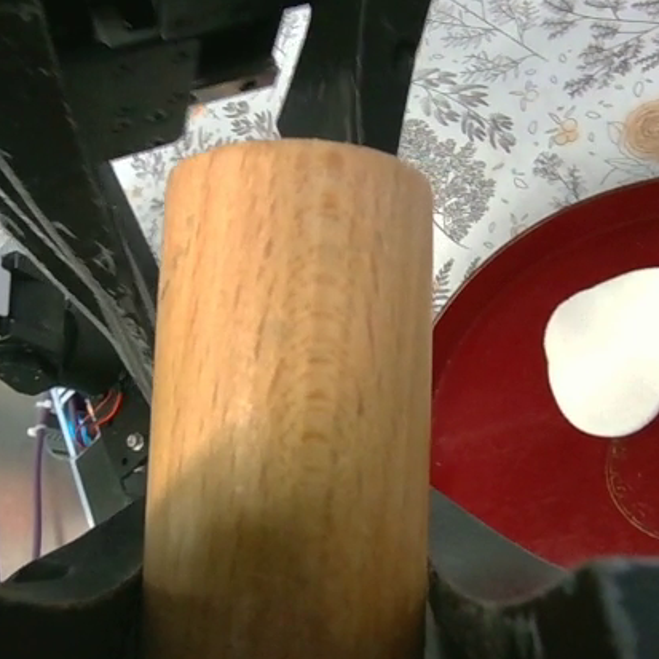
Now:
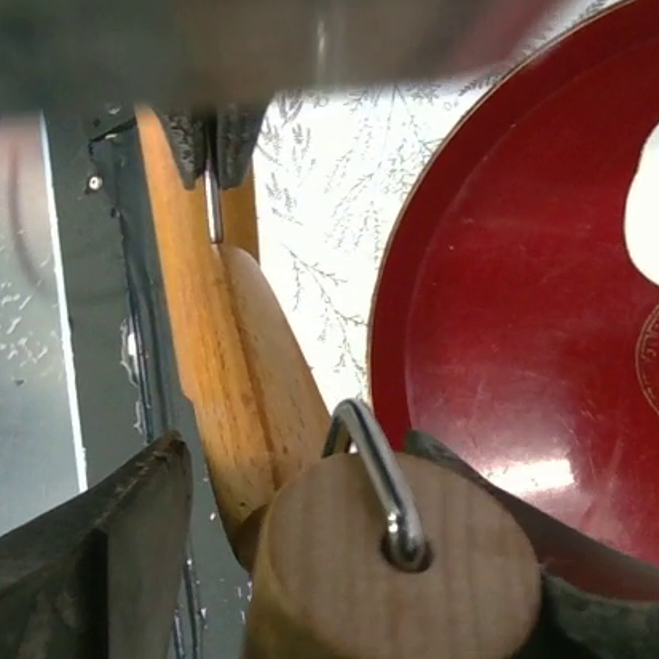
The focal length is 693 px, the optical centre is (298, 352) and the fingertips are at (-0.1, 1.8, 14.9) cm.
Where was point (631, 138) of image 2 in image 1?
[532, 342]
